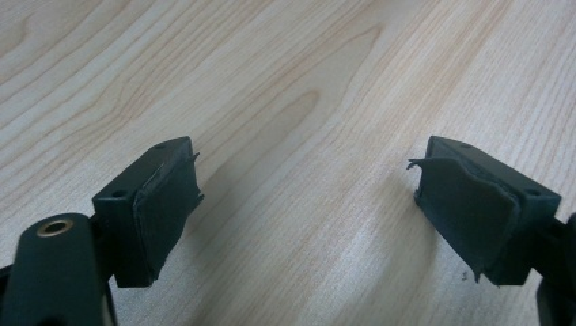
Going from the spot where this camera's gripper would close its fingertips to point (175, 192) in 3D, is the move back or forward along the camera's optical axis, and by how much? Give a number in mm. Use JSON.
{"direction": "back", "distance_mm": 28}

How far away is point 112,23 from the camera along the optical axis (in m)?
0.14

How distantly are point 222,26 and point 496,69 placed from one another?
124 millimetres

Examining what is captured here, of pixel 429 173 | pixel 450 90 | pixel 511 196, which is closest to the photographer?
pixel 511 196

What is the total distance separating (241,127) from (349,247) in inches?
2.35

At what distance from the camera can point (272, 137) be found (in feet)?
0.37

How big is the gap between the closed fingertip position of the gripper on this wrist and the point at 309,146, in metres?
0.005

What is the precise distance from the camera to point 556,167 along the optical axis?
109mm

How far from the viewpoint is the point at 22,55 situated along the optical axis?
0.420 ft

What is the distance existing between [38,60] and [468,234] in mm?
175

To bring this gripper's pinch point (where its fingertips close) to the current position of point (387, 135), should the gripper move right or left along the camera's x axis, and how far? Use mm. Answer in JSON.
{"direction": "right", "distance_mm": 34}

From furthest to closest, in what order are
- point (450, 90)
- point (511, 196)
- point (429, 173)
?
point (450, 90)
point (429, 173)
point (511, 196)

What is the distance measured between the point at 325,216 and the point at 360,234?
13mm

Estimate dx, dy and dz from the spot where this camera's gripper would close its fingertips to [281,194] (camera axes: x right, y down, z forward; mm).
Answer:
(-7, 16, -4)

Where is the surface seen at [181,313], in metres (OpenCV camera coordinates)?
(-0.032, 0.045, 0.089)

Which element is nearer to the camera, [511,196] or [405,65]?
[511,196]

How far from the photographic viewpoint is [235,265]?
94mm

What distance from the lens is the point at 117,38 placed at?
13.2cm

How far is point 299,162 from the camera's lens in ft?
0.36

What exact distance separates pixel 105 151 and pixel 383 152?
0.10 m

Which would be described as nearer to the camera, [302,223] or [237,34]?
[302,223]

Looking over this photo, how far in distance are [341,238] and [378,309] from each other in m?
0.02

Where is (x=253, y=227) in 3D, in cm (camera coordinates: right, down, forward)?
(-1.2, 2.2, 9.9)

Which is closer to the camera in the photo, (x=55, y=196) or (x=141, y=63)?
(x=55, y=196)

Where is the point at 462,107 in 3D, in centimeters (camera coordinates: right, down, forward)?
(7.1, -2.3, 11.9)

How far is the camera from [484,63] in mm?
129

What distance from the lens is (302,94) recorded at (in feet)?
0.40
